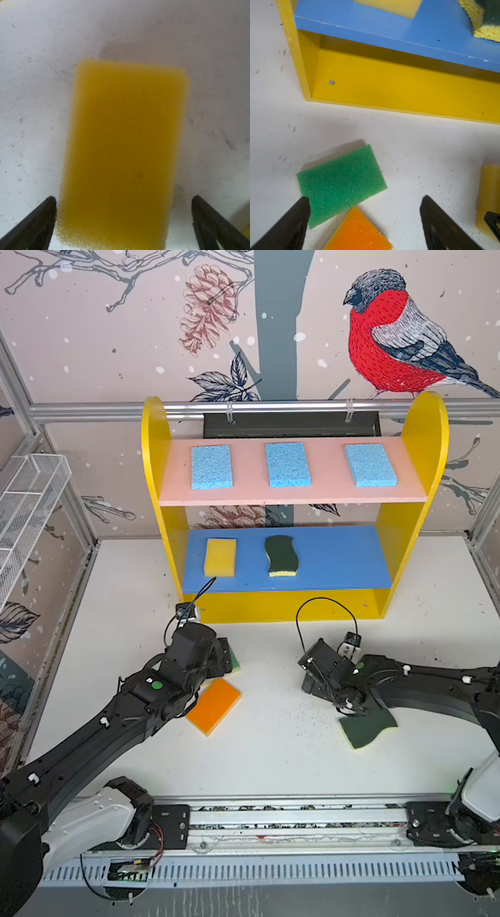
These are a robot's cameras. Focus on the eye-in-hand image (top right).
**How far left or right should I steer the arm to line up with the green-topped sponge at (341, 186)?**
Roughly 3.0 cm to the left for the green-topped sponge at (341, 186).

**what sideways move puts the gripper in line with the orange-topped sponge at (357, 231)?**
Approximately 0.7 cm to the left.

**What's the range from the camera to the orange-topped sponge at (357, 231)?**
The depth is 18.0 cm.

